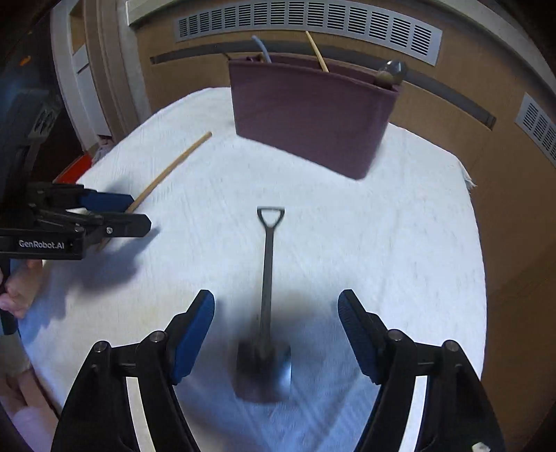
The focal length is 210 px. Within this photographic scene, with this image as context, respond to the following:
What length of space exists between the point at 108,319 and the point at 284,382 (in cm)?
14.1

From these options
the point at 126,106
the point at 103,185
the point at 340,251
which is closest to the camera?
the point at 340,251

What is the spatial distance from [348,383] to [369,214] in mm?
144

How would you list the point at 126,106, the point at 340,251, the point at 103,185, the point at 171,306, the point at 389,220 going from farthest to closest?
the point at 126,106 > the point at 103,185 > the point at 389,220 > the point at 340,251 > the point at 171,306

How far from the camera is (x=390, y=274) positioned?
0.494 ft

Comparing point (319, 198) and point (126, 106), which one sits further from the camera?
point (126, 106)

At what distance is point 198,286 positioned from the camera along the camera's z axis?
0.471 ft

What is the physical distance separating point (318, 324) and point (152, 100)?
80.8 cm

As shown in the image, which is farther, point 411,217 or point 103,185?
point 103,185

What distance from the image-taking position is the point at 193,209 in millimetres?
185

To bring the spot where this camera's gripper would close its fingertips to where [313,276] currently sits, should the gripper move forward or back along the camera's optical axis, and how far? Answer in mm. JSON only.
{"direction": "forward", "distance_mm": 21}

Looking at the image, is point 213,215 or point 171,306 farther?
point 213,215

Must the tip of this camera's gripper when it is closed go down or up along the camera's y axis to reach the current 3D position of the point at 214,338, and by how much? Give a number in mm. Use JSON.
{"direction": "down", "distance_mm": 30}

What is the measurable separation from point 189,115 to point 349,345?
1.286 ft

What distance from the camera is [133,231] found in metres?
0.14

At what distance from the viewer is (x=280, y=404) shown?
0.10m

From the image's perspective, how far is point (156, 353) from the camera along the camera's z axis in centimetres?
6.1

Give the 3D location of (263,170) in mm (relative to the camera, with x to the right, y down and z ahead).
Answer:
(-14, -69, 218)

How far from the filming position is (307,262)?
15.7cm

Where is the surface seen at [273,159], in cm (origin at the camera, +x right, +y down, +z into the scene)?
(-0.3, -8.5, 22.9)

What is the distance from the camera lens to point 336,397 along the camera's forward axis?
0.331ft

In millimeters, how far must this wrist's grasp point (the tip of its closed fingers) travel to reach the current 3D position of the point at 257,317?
22

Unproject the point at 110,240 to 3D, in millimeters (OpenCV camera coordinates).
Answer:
(-162, 5, 162)

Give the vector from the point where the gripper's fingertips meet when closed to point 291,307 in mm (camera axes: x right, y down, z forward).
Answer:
(9, 11, 8)

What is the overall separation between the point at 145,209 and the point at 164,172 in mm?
57

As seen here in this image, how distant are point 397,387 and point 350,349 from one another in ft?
0.28

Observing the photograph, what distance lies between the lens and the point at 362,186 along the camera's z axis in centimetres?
20.9
